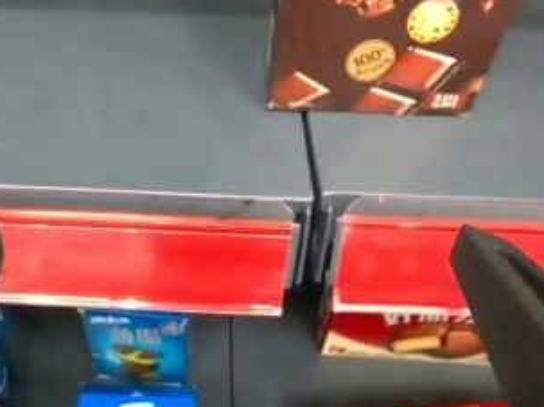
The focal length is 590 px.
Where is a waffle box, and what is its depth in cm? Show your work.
Position in the image: (397, 6)
Endpoints: (275, 25), (508, 25)
Size in pixels = 508 − 275 = 233 px
True size ≈ 9.1 cm
Depth = focal length × true size ÷ size in pixels = 590 × 9.1 ÷ 233 = 23.0 cm
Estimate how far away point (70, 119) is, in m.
0.265
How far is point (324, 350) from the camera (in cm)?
66.2
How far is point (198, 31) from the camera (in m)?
0.311
